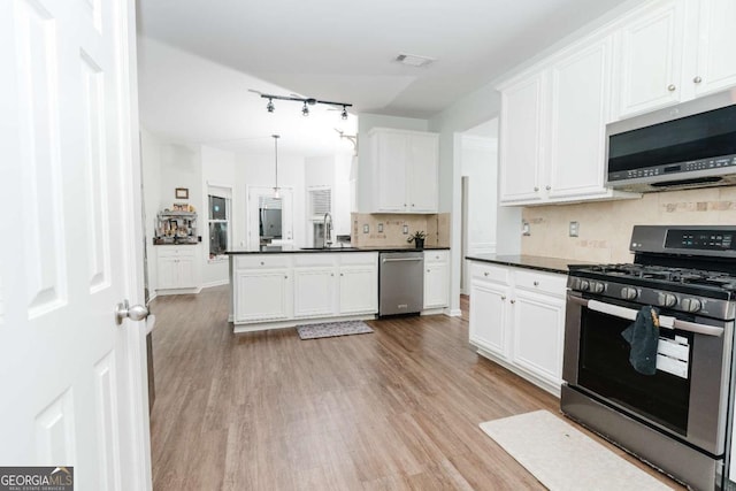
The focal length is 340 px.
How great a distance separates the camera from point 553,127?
2.63 m

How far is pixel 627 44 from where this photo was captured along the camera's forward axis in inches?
83.8

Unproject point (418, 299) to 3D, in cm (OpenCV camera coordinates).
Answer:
(67, 72, 459)

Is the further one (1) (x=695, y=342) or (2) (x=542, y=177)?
(2) (x=542, y=177)

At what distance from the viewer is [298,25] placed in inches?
107

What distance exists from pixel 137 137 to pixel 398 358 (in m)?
2.70

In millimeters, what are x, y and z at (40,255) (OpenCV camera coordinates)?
(-615, 19, 648)

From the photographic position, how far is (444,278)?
15.5 feet

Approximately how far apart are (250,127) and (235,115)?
55 centimetres

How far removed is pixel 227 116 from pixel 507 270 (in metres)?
4.32

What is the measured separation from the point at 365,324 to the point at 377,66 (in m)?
2.88

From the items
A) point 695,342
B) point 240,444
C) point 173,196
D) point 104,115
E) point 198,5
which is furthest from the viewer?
point 173,196

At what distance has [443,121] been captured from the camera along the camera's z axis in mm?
4801

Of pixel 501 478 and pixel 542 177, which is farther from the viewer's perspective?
pixel 542 177

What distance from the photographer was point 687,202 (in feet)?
6.91

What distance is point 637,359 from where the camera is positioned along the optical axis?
1716 mm

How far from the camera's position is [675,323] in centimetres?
163

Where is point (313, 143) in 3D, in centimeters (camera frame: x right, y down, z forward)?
(-101, -190, 638)

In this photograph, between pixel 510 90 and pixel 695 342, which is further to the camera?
pixel 510 90

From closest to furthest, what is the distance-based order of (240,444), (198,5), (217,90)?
1. (240,444)
2. (198,5)
3. (217,90)

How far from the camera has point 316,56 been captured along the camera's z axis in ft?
10.6

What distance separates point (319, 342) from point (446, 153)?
3.01m

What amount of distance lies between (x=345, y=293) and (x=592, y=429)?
9.25 feet
